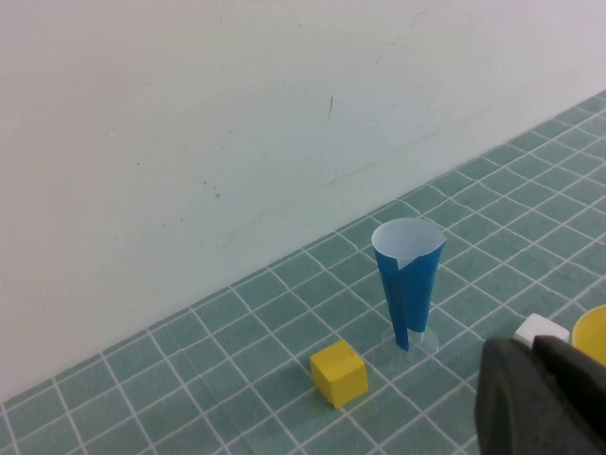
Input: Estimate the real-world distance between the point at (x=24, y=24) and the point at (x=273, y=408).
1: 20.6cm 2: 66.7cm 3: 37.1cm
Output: 3: 37.1cm
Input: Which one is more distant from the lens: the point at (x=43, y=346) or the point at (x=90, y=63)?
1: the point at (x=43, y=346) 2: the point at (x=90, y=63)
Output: 1: the point at (x=43, y=346)
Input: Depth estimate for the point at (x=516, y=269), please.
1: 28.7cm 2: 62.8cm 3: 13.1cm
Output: 2: 62.8cm
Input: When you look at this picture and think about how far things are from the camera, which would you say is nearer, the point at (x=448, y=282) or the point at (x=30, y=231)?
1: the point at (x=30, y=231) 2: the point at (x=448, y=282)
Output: 1: the point at (x=30, y=231)
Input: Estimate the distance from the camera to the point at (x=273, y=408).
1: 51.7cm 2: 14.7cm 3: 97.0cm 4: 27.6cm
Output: 1: 51.7cm
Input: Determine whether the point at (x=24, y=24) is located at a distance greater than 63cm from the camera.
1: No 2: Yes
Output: 1: No
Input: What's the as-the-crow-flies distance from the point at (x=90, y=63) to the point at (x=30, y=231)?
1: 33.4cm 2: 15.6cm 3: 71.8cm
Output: 2: 15.6cm
